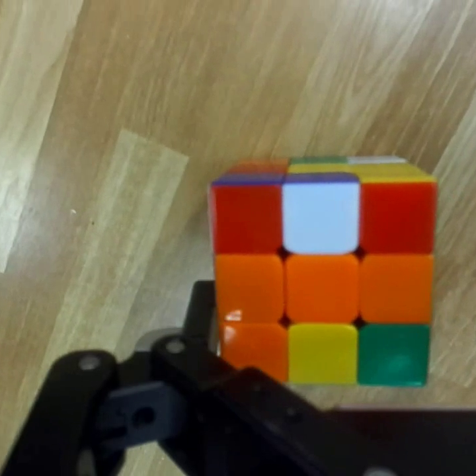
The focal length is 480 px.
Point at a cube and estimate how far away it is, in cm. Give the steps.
Pixel: (321, 196)
Endpoints: (282, 213), (359, 213)
Apparent span = 359 - 282 = 77 px
Actual span ≈ 2.0 cm
Depth = focal length × actual span / apparent span = 480 × 2.0 / 77 = 12.5 cm
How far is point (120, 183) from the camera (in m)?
0.185
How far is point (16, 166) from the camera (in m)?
0.187
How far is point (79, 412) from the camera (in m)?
0.092
